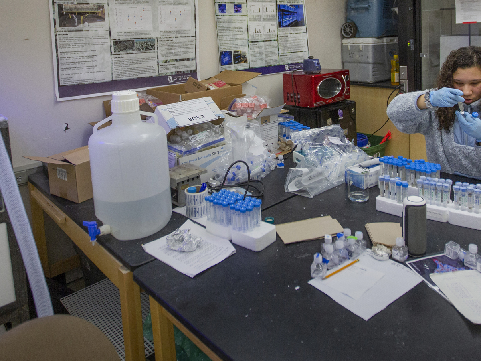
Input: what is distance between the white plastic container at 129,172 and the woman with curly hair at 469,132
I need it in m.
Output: The woman with curly hair at 469,132 lies at a distance from the white plastic container at 129,172 of about 1.29 metres.
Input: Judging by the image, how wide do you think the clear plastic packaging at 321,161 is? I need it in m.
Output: The real width of the clear plastic packaging at 321,161 is roughly 0.29 metres.
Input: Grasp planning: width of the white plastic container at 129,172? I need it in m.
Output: Width-wise, the white plastic container at 129,172 comes in at 0.25 metres.
